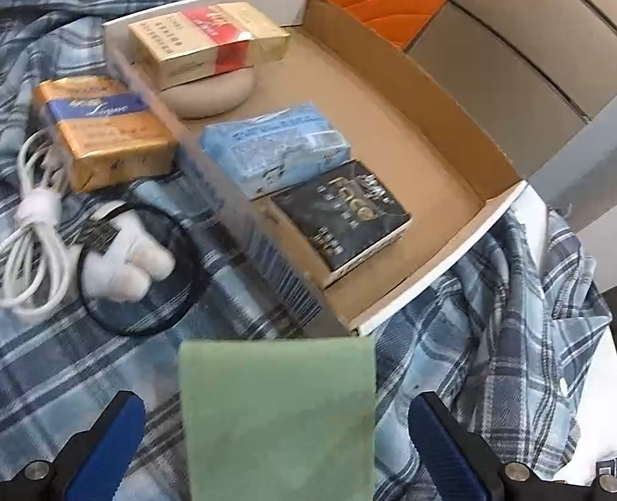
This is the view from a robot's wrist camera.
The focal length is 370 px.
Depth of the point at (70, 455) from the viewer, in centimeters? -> about 6.2 centimeters
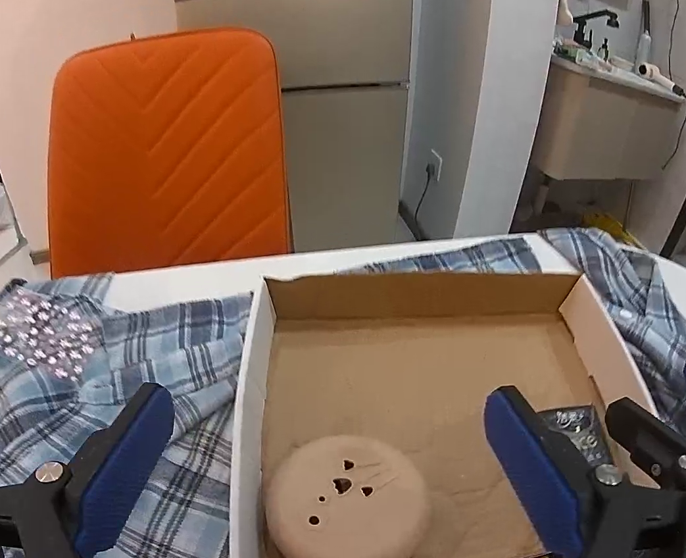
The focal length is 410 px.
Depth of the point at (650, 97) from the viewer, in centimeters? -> about 107.1 centimeters
